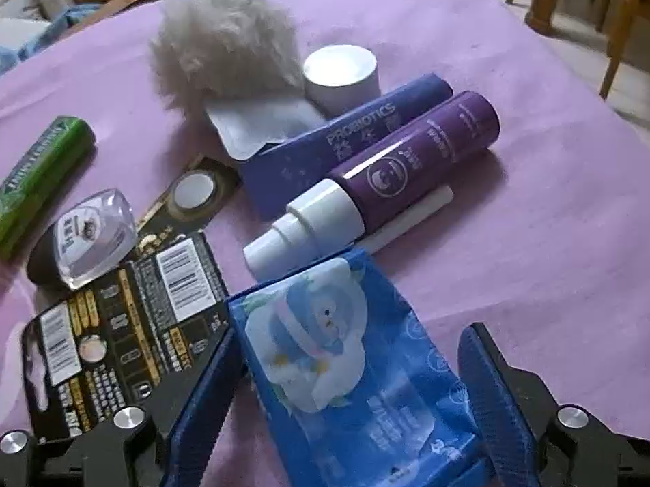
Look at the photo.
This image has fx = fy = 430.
1. Determine the physical width of the purple tube seen at (386, 179).
2.3 cm or so.
2. i need the depth for the green packet
Close to 15.3 cm.
3. Estimate the camera's range to the blue tissue pack seen at (371, 425).
Its depth is about 9.4 cm.
